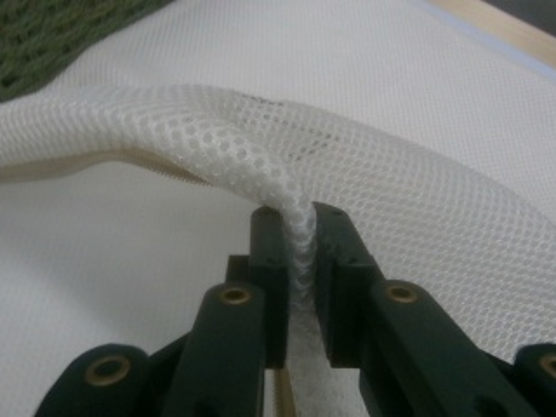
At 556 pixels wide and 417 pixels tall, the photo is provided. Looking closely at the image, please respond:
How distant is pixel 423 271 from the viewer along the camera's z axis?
5.57 inches

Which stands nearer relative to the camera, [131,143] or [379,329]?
[379,329]

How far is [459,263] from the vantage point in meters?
0.14

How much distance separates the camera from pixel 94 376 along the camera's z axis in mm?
53

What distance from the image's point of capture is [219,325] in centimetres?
6.1

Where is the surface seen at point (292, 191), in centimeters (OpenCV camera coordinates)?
(0.4, -0.4, 9.5)

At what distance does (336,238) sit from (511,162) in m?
0.20

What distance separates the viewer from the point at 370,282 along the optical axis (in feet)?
0.25

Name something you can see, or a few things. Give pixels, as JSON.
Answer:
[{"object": "mesh bag", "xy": [416, 174]}]

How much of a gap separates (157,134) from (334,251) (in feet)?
0.17

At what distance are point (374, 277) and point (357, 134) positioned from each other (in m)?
0.08

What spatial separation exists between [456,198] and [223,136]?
0.09 m

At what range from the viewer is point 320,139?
14.0 centimetres

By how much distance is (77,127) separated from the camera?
0.335ft

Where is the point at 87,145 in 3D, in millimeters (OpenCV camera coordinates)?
(-54, -18, 104)

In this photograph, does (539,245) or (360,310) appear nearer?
(360,310)

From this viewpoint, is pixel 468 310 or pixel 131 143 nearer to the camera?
pixel 131 143

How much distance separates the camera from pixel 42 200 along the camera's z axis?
0.646 feet
